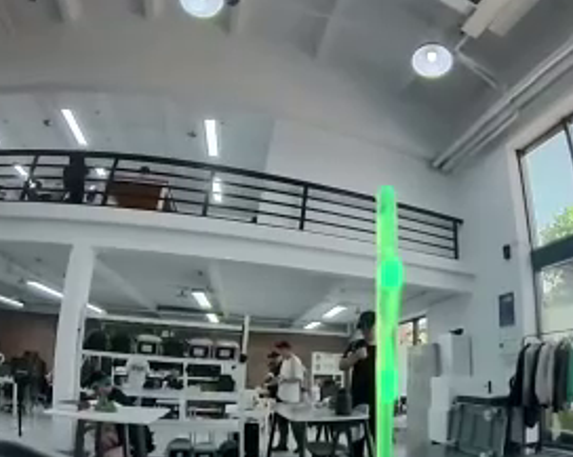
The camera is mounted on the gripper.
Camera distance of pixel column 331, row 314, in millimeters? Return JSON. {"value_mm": 6679}
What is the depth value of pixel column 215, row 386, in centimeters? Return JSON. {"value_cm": 777.5}
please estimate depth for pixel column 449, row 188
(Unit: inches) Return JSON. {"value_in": 220.6}
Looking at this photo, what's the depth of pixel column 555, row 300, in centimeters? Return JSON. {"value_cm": 310.0}
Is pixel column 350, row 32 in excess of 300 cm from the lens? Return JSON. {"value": true}
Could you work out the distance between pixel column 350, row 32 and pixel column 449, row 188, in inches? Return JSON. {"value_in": 128.0}
